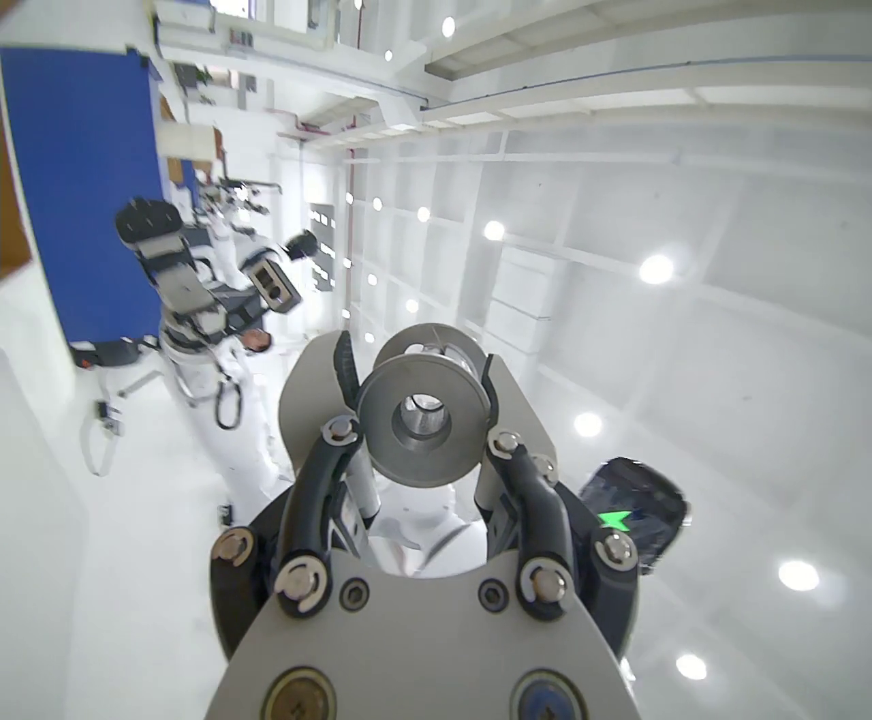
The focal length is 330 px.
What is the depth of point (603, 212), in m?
4.42
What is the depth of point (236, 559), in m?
0.07
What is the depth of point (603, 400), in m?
4.62
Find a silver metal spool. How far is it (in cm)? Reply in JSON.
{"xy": [422, 411], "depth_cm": 12.6}
